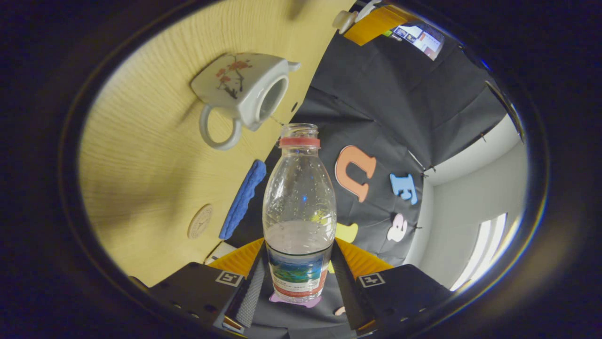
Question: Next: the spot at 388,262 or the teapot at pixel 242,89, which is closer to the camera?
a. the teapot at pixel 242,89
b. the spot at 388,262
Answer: a.

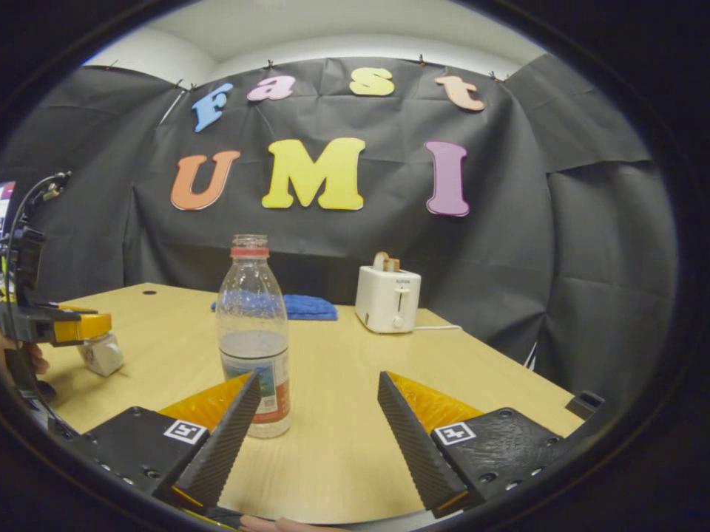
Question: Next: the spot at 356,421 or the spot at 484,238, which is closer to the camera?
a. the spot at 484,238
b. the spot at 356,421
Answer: b.

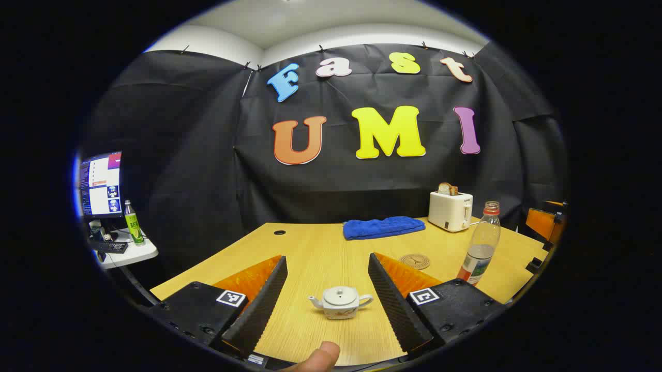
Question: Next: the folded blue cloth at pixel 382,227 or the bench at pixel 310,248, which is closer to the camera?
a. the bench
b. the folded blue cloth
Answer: a.

